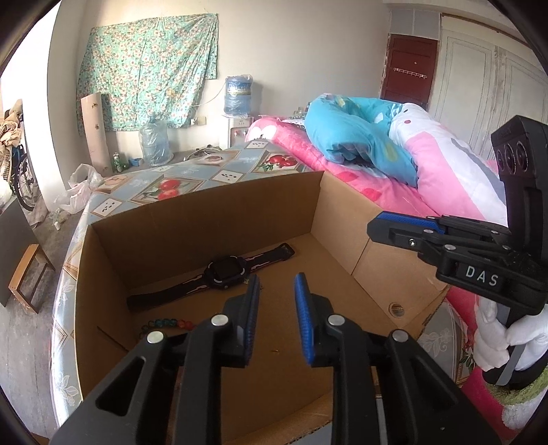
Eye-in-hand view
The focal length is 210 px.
direct distance the blue quilt at x=359, y=137–point x=132, y=103 ... 192.3 centimetres
estimated depth of the black watch at x=222, y=271 ... 25.1 centimetres
range delta the blue quilt at x=359, y=137 minus the open cardboard box at x=205, y=218 ... 20.5 centimetres
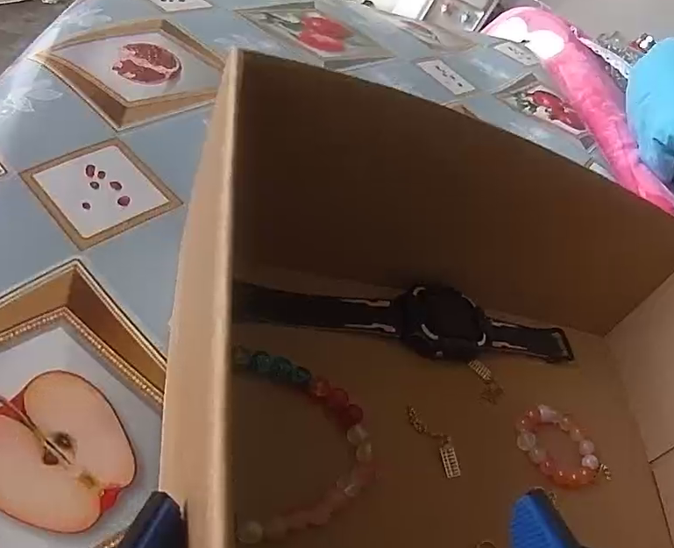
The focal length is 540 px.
direct distance the fruit-patterned table at x=10, y=302–the black watch at x=440, y=321 ... 21.3 centimetres
estimated depth of the black watch at x=440, y=321 ... 28.2 centimetres
range delta the cardboard box at x=429, y=195 minus the fruit-patterned table at x=10, y=302 ... 4.7 centimetres
